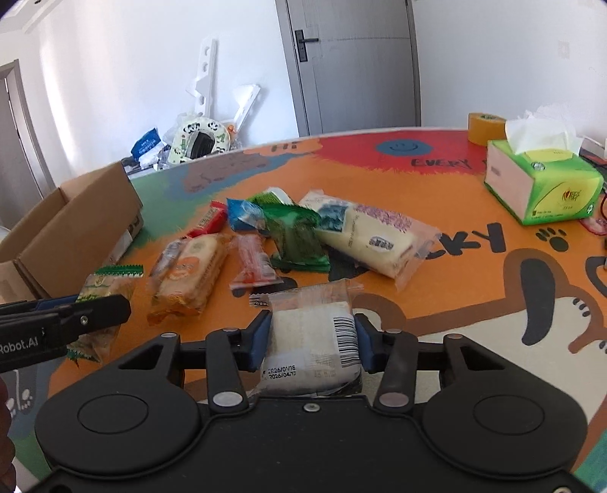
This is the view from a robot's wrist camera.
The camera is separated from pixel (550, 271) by 177 millimeters.
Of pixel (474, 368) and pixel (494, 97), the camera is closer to pixel (474, 368).
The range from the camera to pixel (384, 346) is 96 millimeters.
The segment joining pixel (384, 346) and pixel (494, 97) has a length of 1173 millimeters.
